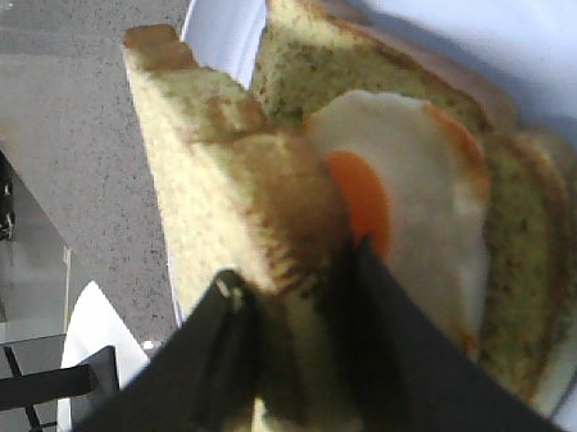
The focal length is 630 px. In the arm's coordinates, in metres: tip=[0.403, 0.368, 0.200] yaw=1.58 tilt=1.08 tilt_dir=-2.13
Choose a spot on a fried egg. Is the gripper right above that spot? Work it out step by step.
Fried egg: at (396, 200)
Spot straight below the gripper: (478, 295)
Offset right in the picture ~ -0.010 m
Offset up in the picture ~ 0.021 m
Picture right, in the arm's axes = (cos(yaw), sin(yaw)) = (cos(1.58), sin(1.58)) = (-0.009, 1.000)
Picture up, in the arm's axes = (-sin(yaw), cos(yaw)) = (-1.000, -0.009)
Move = offset right * picture right + offset up * picture up = -0.010 * (-0.009, 1.000) + 0.021 * (-1.000, -0.009) = (-0.021, -0.010) m
Goal = tip + move = (0.403, 0.368) + (-0.021, -0.010) = (0.382, 0.358) m
Distance to move = sqrt((-0.021)**2 + (-0.010)**2) = 0.023 m
Lined up (within 0.02 m)? 0.023 >= 0.02, so no
